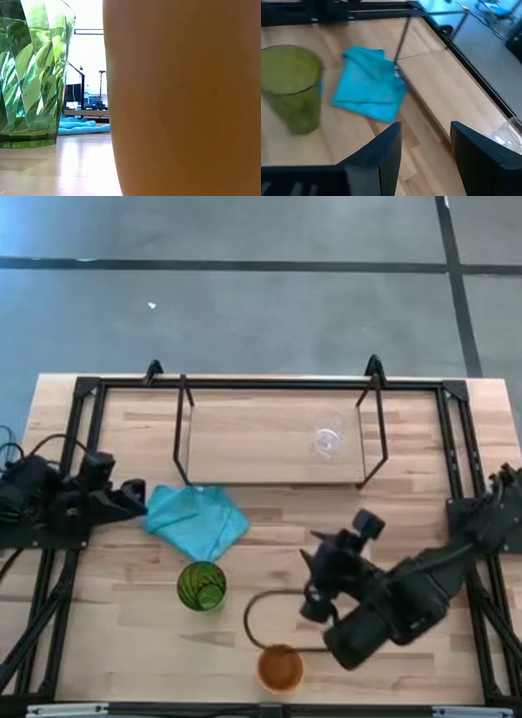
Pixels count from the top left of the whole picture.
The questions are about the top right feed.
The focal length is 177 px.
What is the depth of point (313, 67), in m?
0.273
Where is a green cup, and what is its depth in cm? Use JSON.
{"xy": [286, 87], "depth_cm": 29.0}
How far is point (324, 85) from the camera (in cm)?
42.4
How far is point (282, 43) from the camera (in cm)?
45.3
